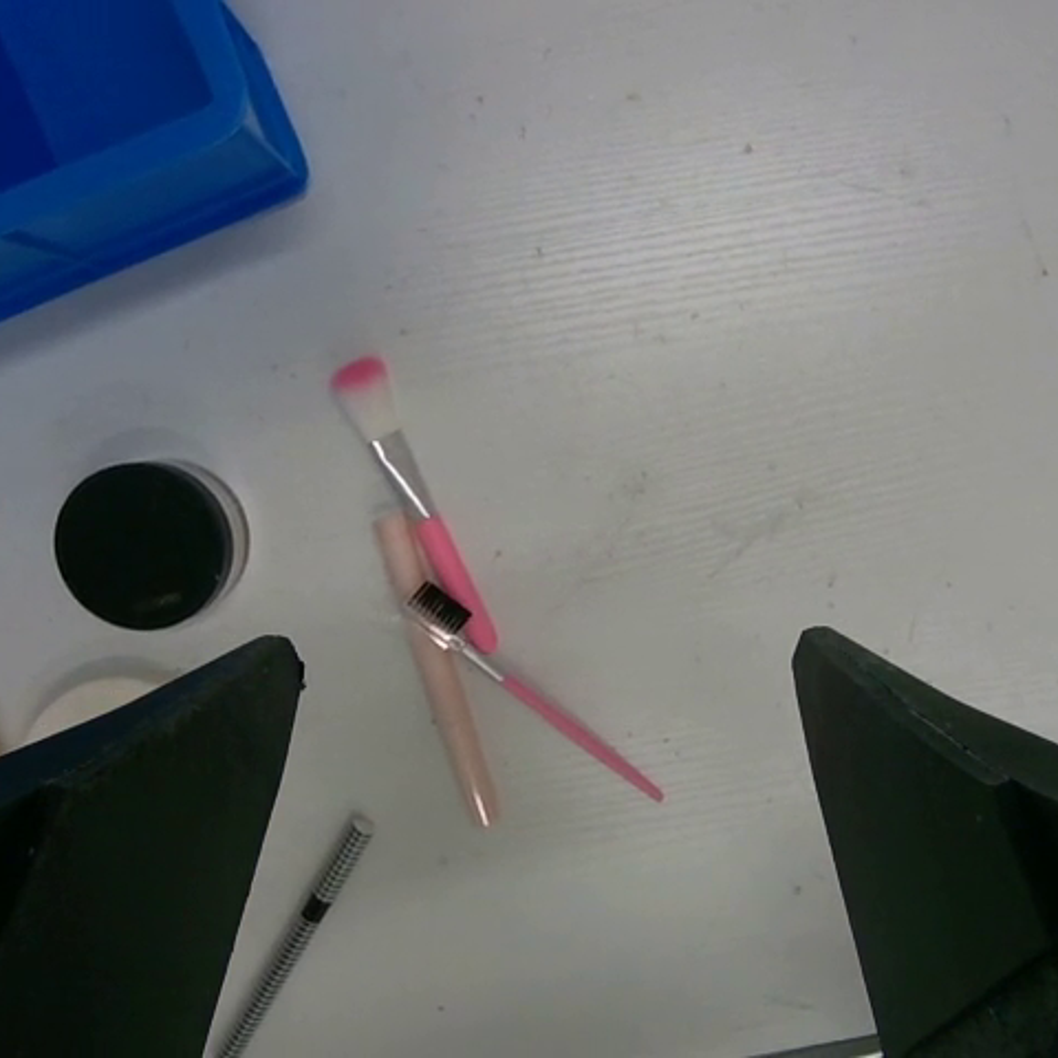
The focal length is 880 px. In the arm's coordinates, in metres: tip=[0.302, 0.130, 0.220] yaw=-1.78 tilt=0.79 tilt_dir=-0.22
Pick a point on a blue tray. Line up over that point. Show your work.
Blue tray: pixel (54, 142)
Going straight down, the gripper lands at: (561, 541)
Gap right in the image ≈ -0.181 m
Gap up in the image ≈ 0.150 m
Image right, in the arm's axes = (cos(yaw), sin(yaw)) = (cos(-1.78), sin(-1.78)) = (-0.208, -0.978)
Image up, in the arm's axes = (-sin(yaw), cos(yaw)) = (0.978, -0.208)
Move = gap right * image right + gap up * image up = -0.181 * (-0.208, -0.978) + 0.150 * (0.978, -0.208) = (0.184, 0.146) m
Target = tip + move = (0.302, 0.130) + (0.184, 0.146) = (0.486, 0.276) m
Length of the move = sqrt(0.184^2 + 0.146^2) = 0.235 m
Already lined up (within 0.02 m)? 0.235 >= 0.02, so no
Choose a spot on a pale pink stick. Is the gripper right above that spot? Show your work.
Pale pink stick: pixel (406, 571)
Going straight down, the gripper lands at: (561, 541)
Gap right in the image ≈ -0.059 m
Gap up in the image ≈ -0.011 m
Image right, in the arm's axes = (cos(yaw), sin(yaw)) = (cos(-1.78), sin(-1.78)) = (-0.208, -0.978)
Image up, in the arm's axes = (-sin(yaw), cos(yaw)) = (0.978, -0.208)
Move = gap right * image right + gap up * image up = -0.059 * (-0.208, -0.978) + (-0.011) * (0.978, -0.208) = (0.002, 0.060) m
Target = tip + move = (0.302, 0.130) + (0.002, 0.060) = (0.304, 0.190) m
Length of the move = sqrt(0.002^2 + 0.060^2) = 0.060 m
Lined up (within 0.02 m)? 0.060 >= 0.02, so no
